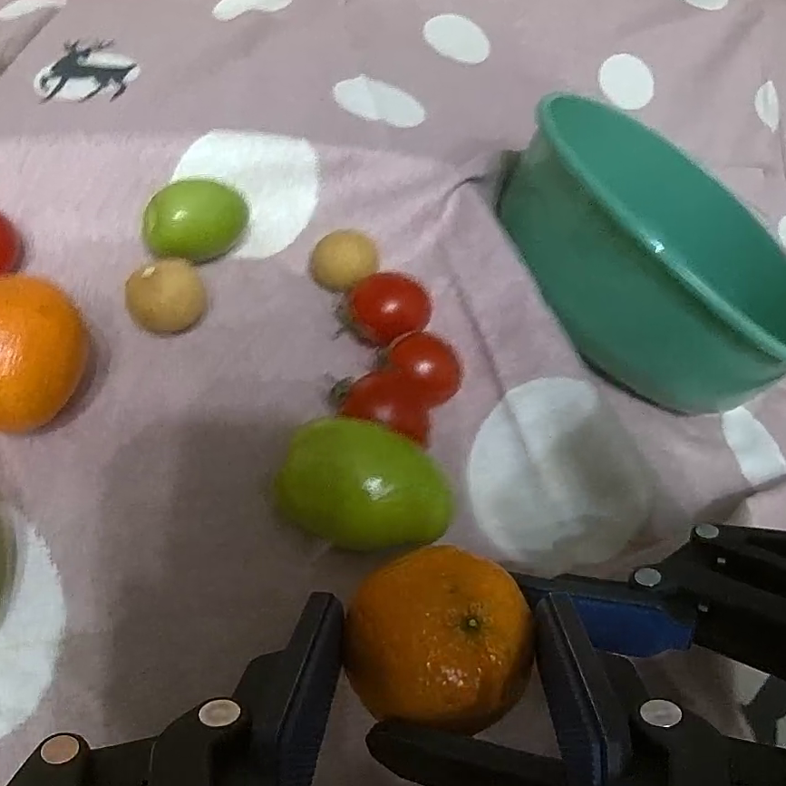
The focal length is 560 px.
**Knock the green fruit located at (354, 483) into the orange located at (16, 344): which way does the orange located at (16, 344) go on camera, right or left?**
left

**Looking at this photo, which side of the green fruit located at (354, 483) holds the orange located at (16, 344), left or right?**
left

